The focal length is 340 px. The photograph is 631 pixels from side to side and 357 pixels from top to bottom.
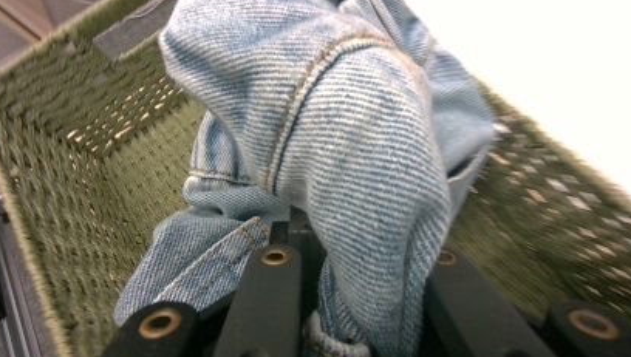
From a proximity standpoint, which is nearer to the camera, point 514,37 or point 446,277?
point 446,277

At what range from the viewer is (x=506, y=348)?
51 mm

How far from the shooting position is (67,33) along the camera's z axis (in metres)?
0.244

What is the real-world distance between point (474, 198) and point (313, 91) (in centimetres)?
24.8

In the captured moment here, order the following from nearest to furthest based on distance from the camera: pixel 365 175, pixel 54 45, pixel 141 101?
pixel 365 175, pixel 54 45, pixel 141 101

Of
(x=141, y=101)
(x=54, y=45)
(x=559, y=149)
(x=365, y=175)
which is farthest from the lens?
(x=141, y=101)

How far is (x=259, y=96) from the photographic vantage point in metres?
0.074

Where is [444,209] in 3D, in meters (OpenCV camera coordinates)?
(0.026, 0.006, 0.069)

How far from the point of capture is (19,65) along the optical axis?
0.788 feet

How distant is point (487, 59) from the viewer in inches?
12.23

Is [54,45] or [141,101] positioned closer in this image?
[54,45]

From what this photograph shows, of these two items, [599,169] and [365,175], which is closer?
[365,175]

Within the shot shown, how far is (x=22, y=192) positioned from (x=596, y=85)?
1.466 ft

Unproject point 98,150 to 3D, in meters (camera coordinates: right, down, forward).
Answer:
(-0.216, -0.028, 0.328)

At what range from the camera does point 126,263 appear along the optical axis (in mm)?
265

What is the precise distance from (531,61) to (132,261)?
390mm

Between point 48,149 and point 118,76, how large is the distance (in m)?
0.083

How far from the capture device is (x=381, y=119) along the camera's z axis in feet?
0.215

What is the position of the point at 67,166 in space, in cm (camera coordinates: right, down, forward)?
(-21.1, -1.0, 28.0)

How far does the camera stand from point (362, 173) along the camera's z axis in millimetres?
67

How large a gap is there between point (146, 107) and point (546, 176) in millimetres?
341

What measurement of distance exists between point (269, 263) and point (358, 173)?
2.7 cm

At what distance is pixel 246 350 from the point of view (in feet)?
0.166
